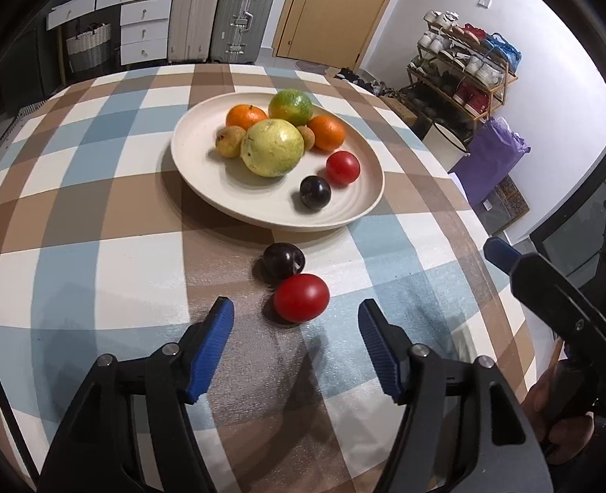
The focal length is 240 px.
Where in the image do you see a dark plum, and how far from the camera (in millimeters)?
[315,191], 207 millimeters

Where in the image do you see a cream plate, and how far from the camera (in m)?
[209,178], 0.208 m

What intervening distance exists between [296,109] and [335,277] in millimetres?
192

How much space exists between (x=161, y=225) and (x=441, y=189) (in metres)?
0.405

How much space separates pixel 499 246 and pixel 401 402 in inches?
4.46

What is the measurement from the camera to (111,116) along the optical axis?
22.3 centimetres

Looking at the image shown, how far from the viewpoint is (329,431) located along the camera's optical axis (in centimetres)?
13.2

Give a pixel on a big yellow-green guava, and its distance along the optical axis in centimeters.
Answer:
[272,147], 18.8 centimeters

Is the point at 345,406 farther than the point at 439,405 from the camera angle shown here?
Yes

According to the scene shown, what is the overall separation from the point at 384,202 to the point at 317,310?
0.590 ft

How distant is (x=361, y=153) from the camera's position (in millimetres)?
282

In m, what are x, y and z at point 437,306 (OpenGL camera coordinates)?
(0.141, -0.064, -0.218)

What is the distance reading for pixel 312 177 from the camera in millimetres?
211

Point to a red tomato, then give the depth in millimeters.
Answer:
(301, 298), 149 millimeters

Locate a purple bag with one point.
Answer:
[494, 150]

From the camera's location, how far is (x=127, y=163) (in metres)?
0.193

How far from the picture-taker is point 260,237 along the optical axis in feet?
0.651

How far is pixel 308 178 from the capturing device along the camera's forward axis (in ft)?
0.690

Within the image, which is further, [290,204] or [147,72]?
[147,72]

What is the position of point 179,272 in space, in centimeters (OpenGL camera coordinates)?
(-9.1, -1.9, -16.1)

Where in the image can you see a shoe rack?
[465, 84]

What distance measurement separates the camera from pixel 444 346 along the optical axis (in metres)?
0.195

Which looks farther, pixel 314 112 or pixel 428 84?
pixel 428 84
